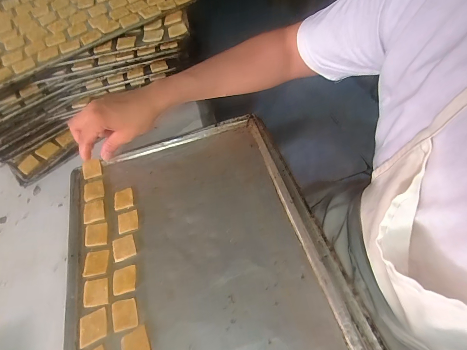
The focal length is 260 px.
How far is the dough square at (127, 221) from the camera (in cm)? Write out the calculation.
Edge pixels: (136, 209), (119, 234)
True size ≈ 4.6 cm
Size in the image = √((136 - 119)² + (234 - 209)²) = 30 px
Distance = focal length · true size / size in the image = 260 · 4.6 / 30 = 39.9 cm
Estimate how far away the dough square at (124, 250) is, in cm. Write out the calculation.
Edge pixels: (112, 251), (135, 245)
True size ≈ 3.4 cm
Size in the image = √((135 - 112)² + (251 - 245)²) = 24 px
Distance = focal length · true size / size in the image = 260 · 3.4 / 24 = 36.8 cm
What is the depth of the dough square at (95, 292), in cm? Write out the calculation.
Edge pixels: (96, 279), (96, 306)
True size ≈ 3.6 cm
Size in the image = 306 - 279 = 27 px
Distance = focal length · true size / size in the image = 260 · 3.6 / 27 = 34.7 cm
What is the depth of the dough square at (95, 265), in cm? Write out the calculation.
Edge pixels: (96, 251), (96, 275)
True size ≈ 3.5 cm
Size in the image = 275 - 251 = 24 px
Distance = focal length · true size / size in the image = 260 · 3.5 / 24 = 37.9 cm
